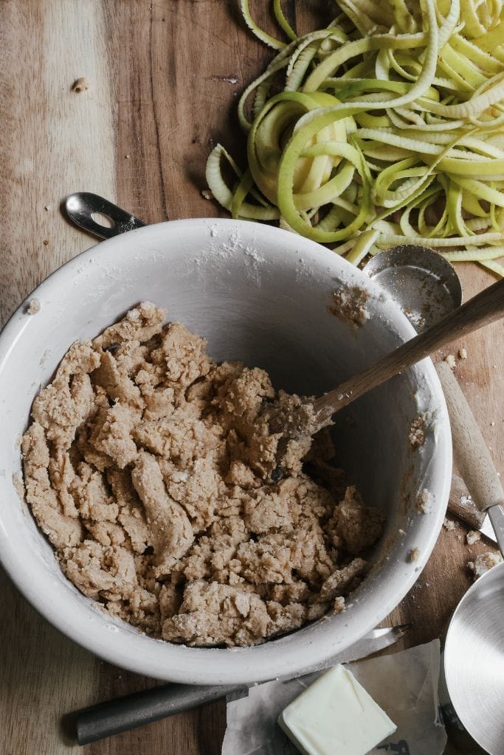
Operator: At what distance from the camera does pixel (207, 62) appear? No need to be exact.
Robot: 62 centimetres
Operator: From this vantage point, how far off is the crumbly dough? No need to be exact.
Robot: 49 centimetres
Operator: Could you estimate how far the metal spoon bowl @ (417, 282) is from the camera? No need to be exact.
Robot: 60 centimetres
